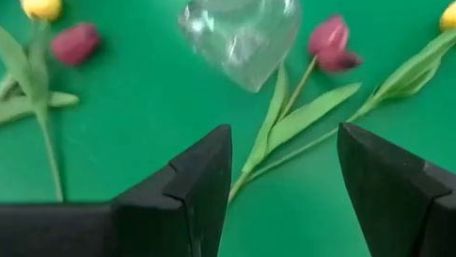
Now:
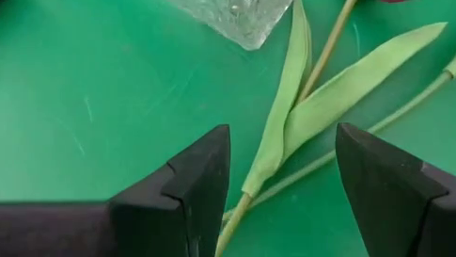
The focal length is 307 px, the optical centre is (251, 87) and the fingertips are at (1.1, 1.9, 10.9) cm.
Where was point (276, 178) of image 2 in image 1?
[263, 164]
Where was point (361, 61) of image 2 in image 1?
[314, 101]
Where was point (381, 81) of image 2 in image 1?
[321, 115]
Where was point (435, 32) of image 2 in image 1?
[354, 89]
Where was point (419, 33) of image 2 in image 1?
[345, 89]
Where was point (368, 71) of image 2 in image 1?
[317, 107]
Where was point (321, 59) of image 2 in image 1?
[291, 100]
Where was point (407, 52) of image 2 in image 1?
[339, 99]
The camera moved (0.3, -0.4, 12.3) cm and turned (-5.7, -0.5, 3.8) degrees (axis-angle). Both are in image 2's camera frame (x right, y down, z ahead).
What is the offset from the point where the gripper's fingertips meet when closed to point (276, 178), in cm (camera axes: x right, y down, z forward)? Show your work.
Match in image 1: (263, 164)
Lens distortion: small
Corrected for the turn = (263, 164) rotated by (5.7, 0.5, -3.8) degrees = (269, 131)
Disparity in y = 131 − 178 = -47 px
Pixels from centre = 131 − 87 = 44 px
Depth = (focal length × move down − pixels from centre × move ahead) ÷ disparity = (307 × (-0.4) − 44 × 12.3) ÷ (-47) = (-122.8 − 541.2) ÷ (-47) = -664 ÷ (-47) = 14.1 cm
Right of the camera = (x − centre x) × depth ÷ focal length = (276 − 251) × 14.1 ÷ 307 = 1.1 cm
Down from the camera = (y − centre y) × depth ÷ focal length = (178 − 87) × 14.1 ÷ 307 = 4.2 cm
Offset = (right, down, depth) − fingertips = (1.1, 4.2, 14.1) − (1.1, 1.9, 10.9) = (0.0, 2.3, 3.2) cm
Would closing now pinch that exact spot? no
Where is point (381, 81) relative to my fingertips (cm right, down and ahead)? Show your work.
Match in image 1: (321, 115)
Lens distortion: small
Corrected for the turn = (321, 115) rotated by (5.7, 0.5, -3.8) degrees = (324, 80)
Disparity in x = 324 − 381 = -57 px
Pixels from centre = 324 − 251 = 73 px
Depth = (focal length × move right − pixels from centre × move ahead) ÷ disparity = (307 × 0.3 − 73 × 12.3) ÷ (-57) = (92.1 − 897.9) ÷ (-57) = -805.8 ÷ (-57) = 14.1 cm
Right of the camera = (x − centre x) × depth ÷ focal length = (381 − 251) × 14.1 ÷ 307 = 6.0 cm
Down from the camera = (y − centre y) × depth ÷ focal length = (81 − 87) × 14.1 ÷ 307 = -0.3 cm
Offset = (right, down, depth) − fingertips = (6.0, -0.3, 14.1) − (1.1, 1.9, 10.9) = (4.9, -2.2, 3.2) cm
Would closing now pinch that exact spot? no
